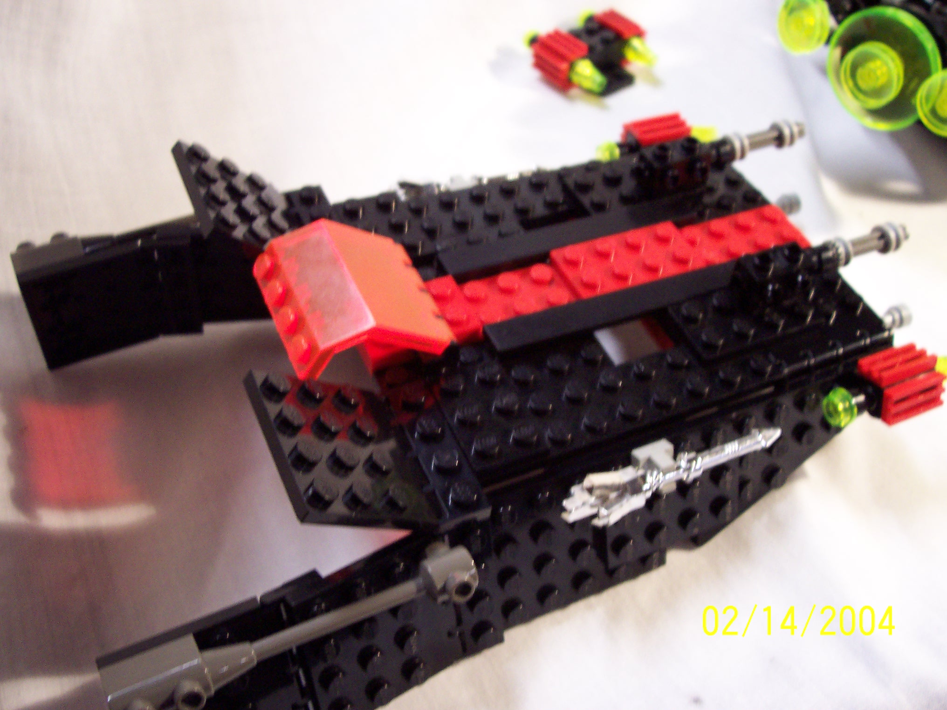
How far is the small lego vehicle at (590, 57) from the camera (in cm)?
34.3
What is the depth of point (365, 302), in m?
0.189
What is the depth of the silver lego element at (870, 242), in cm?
22.5
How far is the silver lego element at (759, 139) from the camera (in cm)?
24.9
